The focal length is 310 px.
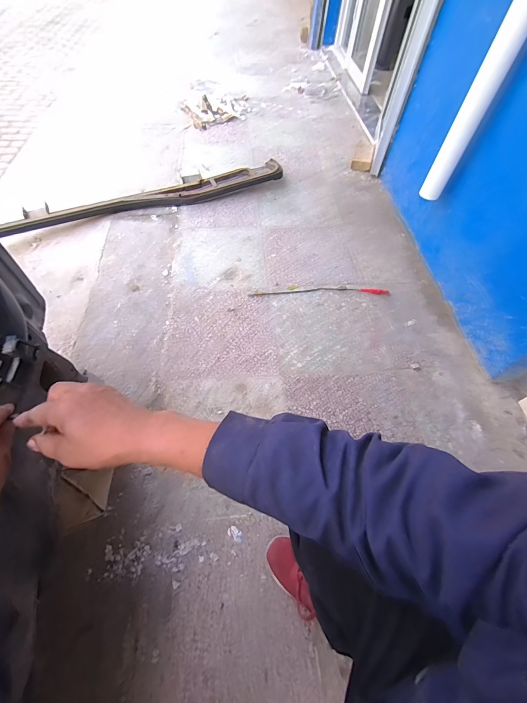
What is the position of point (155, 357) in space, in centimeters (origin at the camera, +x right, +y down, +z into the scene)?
(-36.5, 2.2, 103.3)

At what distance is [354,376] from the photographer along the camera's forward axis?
1019mm

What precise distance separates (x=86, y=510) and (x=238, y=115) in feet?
7.891

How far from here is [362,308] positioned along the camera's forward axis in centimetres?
118.3

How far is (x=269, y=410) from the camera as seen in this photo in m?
0.938

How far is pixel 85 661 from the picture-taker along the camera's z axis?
629 millimetres

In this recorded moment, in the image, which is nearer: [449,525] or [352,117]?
[449,525]

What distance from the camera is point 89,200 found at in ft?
5.135

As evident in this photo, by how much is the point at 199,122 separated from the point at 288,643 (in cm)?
253.9

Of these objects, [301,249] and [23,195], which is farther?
[23,195]

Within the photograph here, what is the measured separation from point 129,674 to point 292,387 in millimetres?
747

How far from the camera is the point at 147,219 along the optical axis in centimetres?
144.4

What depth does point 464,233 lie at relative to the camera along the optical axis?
1.105m

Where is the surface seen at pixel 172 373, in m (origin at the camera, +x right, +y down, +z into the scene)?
(-0.298, 0.073, 0.999)

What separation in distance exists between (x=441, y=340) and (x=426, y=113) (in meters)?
0.935

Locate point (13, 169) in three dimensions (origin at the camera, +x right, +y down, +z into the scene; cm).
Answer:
(-157.9, -115.1, 193.1)

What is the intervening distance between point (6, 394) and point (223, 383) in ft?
2.033

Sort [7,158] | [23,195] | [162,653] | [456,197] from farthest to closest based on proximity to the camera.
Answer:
[7,158] → [23,195] → [456,197] → [162,653]

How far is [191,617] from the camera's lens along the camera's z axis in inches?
26.46

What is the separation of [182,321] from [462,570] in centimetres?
104.0

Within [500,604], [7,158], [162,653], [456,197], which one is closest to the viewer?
[500,604]

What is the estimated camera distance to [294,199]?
5.179 feet
